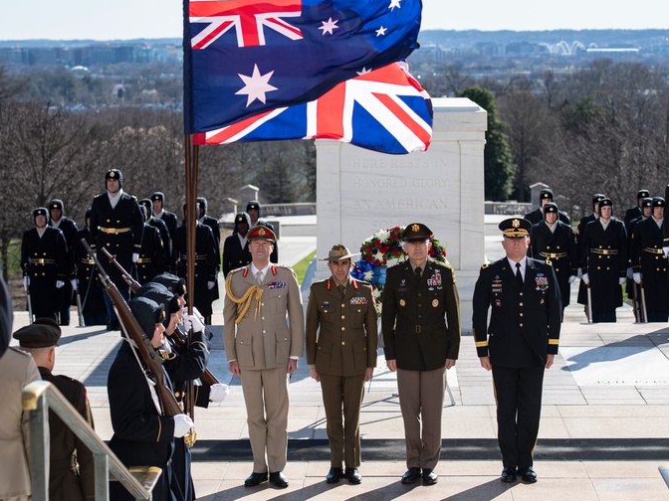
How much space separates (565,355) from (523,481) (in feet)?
12.9

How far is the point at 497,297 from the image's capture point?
825cm

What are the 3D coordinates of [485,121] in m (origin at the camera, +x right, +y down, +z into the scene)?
(1.75, -1.49, 14.01)

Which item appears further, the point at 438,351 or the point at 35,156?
the point at 35,156

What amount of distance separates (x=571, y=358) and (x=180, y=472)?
6279 mm

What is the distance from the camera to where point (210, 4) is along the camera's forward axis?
791cm

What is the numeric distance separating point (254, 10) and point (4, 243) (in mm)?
24455

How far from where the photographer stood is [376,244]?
34.8 ft

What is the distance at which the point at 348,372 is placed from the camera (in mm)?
8105

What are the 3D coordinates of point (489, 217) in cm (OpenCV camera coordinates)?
(520, -112, 4070)

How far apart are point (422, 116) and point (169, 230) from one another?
675cm

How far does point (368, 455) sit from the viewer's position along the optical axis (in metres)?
8.73

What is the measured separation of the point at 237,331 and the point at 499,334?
176 cm

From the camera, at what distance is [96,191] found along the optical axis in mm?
32784

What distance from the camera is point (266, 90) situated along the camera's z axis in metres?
8.00

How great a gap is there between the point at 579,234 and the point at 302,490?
8.51 meters

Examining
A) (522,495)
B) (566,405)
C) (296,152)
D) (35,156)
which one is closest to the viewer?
(522,495)

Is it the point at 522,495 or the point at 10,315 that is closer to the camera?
the point at 10,315

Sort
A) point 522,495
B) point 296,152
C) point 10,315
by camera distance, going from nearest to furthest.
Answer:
point 10,315 < point 522,495 < point 296,152

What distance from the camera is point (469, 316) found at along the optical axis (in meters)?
13.8

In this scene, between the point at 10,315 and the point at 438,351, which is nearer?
the point at 10,315

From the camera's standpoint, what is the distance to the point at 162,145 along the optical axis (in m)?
43.3

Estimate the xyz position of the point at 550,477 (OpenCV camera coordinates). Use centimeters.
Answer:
(144, 152, 811)
